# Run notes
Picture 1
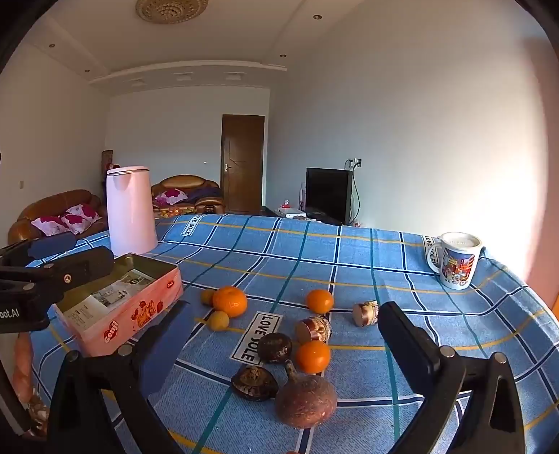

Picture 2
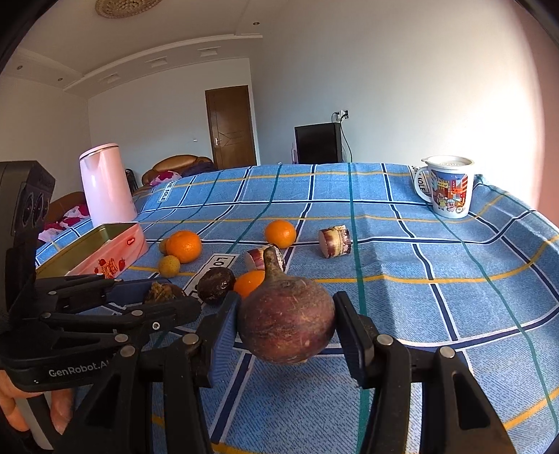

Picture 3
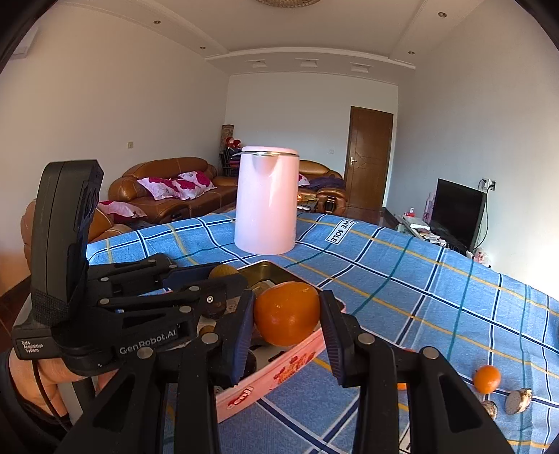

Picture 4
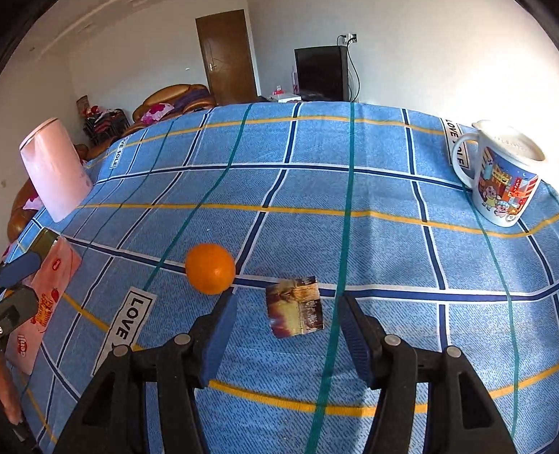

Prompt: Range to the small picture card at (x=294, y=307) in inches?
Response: Approx. 4.3 in

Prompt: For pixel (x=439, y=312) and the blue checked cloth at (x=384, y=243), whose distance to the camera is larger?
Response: The blue checked cloth at (x=384, y=243)

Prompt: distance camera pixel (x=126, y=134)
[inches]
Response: Approx. 101.4 in

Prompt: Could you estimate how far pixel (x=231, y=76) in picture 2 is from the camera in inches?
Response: Approx. 146.3 in

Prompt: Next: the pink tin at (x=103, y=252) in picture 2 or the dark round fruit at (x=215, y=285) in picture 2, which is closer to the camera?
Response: The dark round fruit

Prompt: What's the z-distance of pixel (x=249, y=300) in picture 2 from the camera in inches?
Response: Approx. 3.9 in

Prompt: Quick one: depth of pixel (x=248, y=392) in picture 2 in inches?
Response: Approx. 4.2 in

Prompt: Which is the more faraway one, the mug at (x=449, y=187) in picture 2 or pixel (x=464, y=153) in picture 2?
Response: Pixel (x=464, y=153) in picture 2

